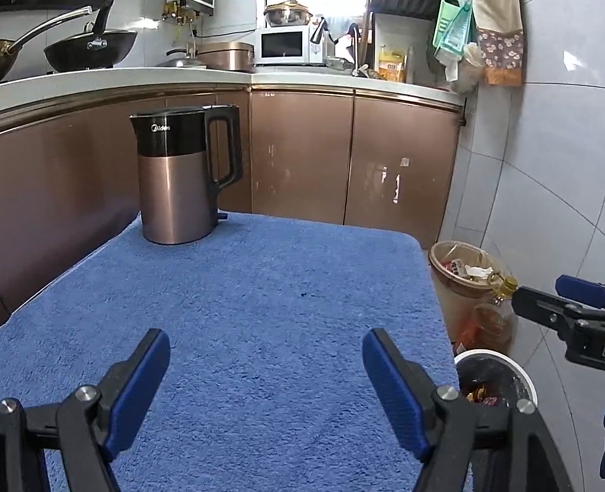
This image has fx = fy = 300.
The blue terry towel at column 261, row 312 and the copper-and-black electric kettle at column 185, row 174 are 0.28 m apart.
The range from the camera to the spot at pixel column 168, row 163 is 0.45 m.
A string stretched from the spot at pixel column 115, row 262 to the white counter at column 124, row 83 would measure 0.39 m.
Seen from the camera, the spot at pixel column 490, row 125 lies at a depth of 0.87 m.
